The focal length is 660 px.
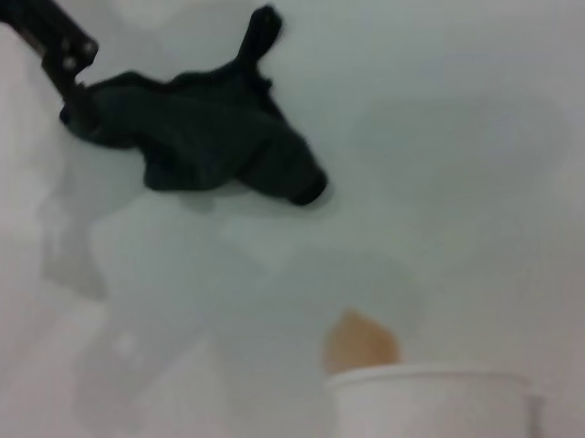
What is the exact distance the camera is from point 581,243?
0.309 metres

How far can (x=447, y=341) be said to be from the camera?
11.61 inches

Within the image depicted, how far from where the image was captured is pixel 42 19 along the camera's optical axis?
0.254 meters

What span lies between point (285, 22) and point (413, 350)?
0.715 ft

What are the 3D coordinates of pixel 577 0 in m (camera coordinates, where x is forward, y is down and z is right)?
(0.383, -0.127, 0.165)

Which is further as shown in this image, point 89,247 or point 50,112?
point 50,112

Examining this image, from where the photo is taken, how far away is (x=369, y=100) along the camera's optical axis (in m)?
0.368

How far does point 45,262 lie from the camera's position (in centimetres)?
34.5

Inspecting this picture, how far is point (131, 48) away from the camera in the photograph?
413 mm

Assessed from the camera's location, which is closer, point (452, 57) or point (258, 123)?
point (258, 123)

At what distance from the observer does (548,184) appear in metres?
0.327

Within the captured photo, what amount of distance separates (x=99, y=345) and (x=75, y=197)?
0.286ft

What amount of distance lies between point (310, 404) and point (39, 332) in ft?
0.446

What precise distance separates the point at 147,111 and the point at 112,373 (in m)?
0.128

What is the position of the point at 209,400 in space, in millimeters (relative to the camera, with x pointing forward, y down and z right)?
(298, 80, -36)

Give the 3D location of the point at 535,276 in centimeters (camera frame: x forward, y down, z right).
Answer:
(30.4, 2.6, 11.1)

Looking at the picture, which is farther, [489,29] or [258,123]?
[489,29]

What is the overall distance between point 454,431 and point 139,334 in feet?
0.526

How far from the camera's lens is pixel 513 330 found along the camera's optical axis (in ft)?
0.963

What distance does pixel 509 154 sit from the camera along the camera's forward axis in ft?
1.111

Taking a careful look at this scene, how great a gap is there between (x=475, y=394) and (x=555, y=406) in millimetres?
75
